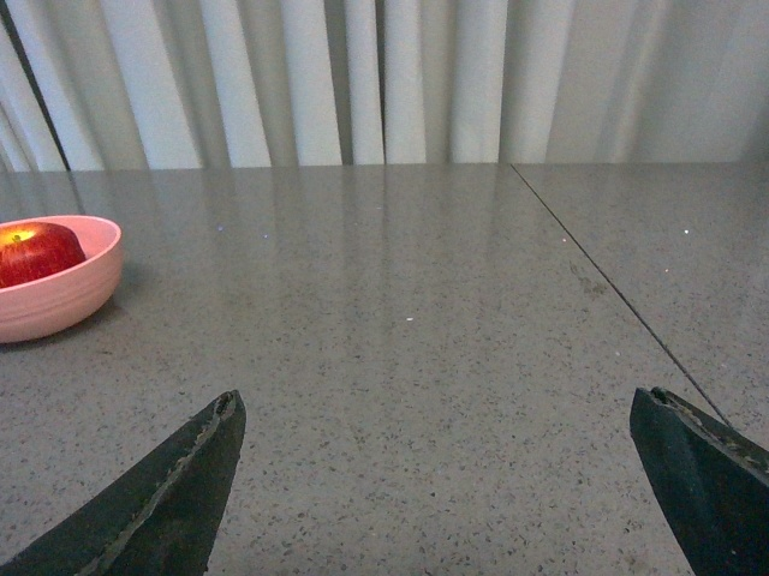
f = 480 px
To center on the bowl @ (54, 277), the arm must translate left.
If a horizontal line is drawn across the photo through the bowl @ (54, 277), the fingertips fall below it.
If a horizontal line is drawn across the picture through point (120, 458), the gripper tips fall above it.
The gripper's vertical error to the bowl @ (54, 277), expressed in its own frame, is 0.07 m down.
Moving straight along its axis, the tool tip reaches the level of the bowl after 0.19 m.
